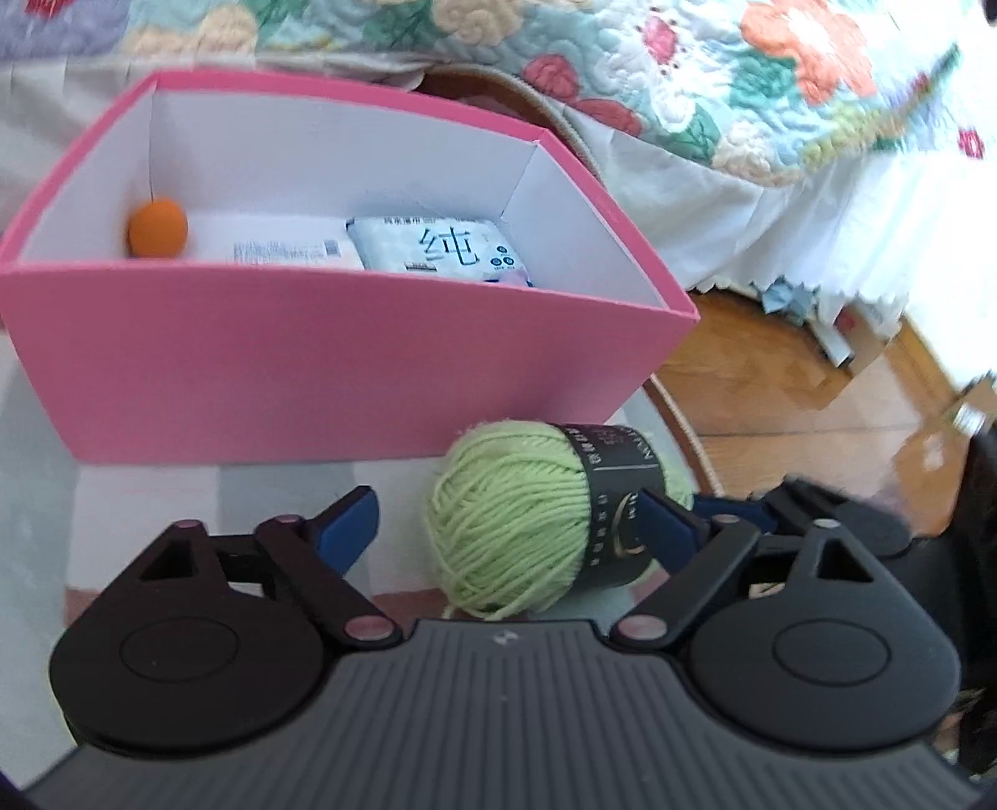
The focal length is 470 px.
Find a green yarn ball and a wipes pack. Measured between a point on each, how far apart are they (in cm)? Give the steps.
Green yarn ball: pixel (518, 518), depth ≈ 15.0 cm
Wipes pack: pixel (443, 250), depth ≈ 31.3 cm
Difference across the image ≈ 14.5 cm
Depth difference = 31.3 - 15.0 = 16.3 cm
Total distance = √(difference across the image² + depth difference²) = √(14.5² + 16.3²) = 21.8 cm
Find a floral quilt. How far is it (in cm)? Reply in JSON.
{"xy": [686, 75], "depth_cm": 29.5}
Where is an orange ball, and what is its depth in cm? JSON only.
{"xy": [157, 228], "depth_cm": 20.6}
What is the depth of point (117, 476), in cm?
14.8
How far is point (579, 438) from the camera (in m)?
0.177
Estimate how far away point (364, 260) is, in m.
0.288
